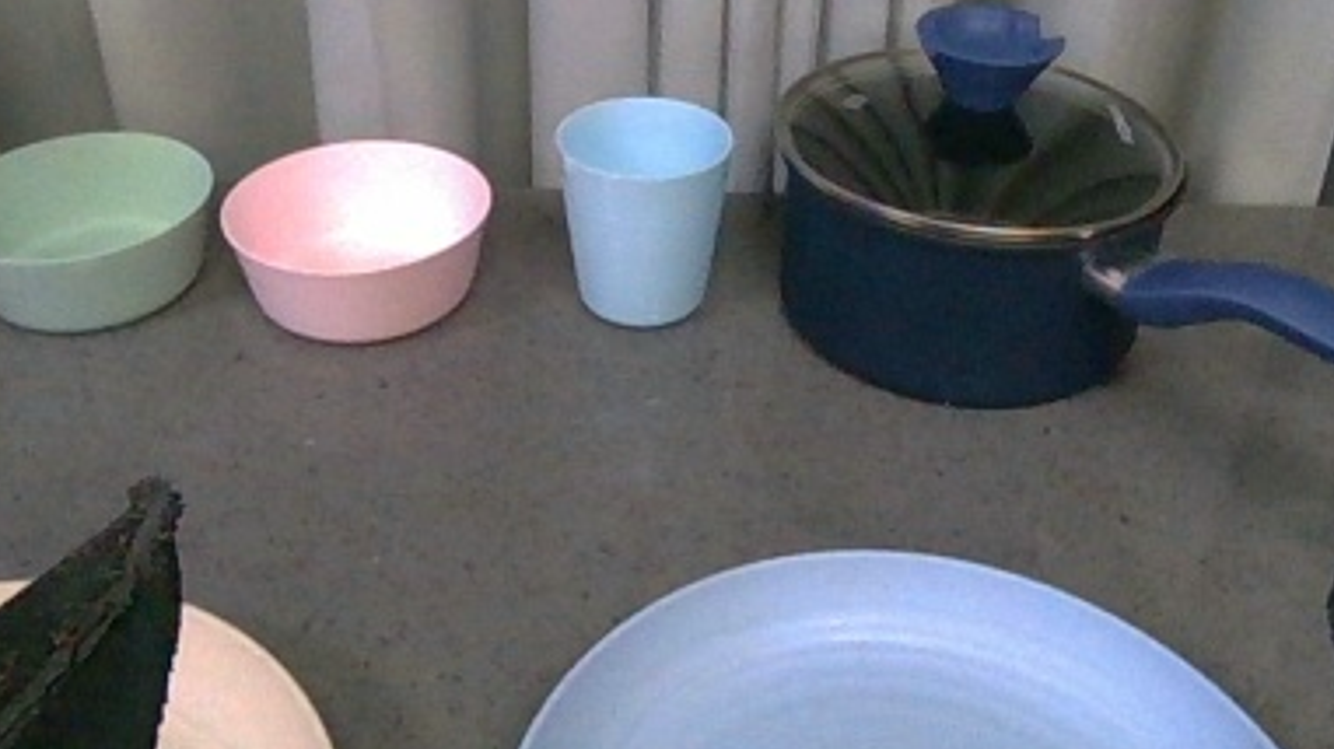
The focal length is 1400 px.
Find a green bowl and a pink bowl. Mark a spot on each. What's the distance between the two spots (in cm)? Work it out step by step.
Green bowl: at (120, 194), depth ≈ 67.0 cm
Pink bowl: at (355, 236), depth ≈ 66.4 cm
Offset across the image ≈ 11.6 cm
Depth offset = 67.0 - 66.4 = 0.6 cm
Total distance = √(offset across the image² + depth offset²) = √(11.6² + 0.6²) = 11.6 cm
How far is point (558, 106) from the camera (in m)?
0.71
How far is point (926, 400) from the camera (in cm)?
57.6
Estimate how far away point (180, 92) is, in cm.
71.9
